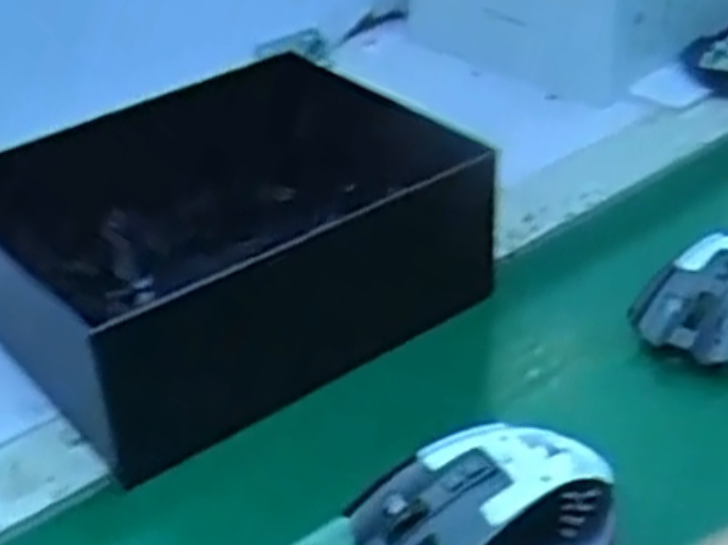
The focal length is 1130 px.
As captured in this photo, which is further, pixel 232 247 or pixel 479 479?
pixel 232 247

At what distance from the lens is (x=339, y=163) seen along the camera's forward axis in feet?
2.166

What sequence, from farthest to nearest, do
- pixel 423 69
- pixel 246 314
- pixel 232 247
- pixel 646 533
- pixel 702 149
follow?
pixel 423 69 → pixel 702 149 → pixel 232 247 → pixel 646 533 → pixel 246 314

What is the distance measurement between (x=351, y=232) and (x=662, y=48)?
380mm

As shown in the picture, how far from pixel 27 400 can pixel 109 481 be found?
84 millimetres

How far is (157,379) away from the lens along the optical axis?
48.8cm

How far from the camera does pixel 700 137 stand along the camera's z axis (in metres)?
0.754

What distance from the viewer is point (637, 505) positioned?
568mm

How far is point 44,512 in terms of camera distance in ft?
1.569

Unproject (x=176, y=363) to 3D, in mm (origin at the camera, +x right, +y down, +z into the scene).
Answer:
(-82, 40, 496)

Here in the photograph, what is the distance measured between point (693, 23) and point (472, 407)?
0.381 m

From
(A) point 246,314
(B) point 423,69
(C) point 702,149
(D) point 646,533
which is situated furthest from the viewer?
(B) point 423,69

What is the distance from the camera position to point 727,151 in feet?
2.453

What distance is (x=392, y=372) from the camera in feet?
1.807

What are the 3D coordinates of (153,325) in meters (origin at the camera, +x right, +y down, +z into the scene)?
(-0.088, 0.022, 0.470)

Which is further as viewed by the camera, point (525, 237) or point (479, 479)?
point (525, 237)

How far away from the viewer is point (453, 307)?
591mm

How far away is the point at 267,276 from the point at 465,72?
399 mm

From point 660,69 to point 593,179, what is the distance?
0.473ft

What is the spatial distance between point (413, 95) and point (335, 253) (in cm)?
43.0

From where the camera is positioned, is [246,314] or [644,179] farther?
[644,179]

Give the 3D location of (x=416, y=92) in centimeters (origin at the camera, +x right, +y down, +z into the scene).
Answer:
(4.2, -14.5, 91.4)

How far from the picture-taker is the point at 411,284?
56.1cm
